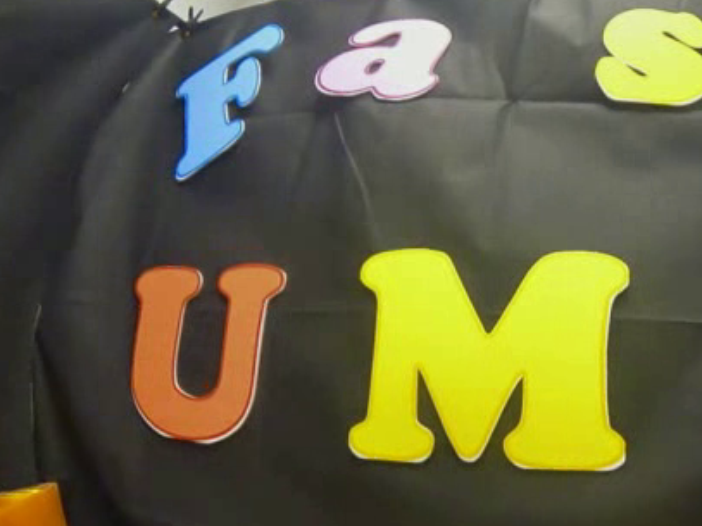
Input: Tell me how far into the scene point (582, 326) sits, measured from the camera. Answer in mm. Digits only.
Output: 637
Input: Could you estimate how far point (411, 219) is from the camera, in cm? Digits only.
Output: 79.3
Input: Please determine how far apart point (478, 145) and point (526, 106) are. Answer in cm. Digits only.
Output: 10.7
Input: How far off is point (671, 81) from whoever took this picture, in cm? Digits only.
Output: 73.5
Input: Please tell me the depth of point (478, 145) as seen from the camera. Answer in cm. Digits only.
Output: 79.8
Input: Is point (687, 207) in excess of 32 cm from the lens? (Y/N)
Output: Y
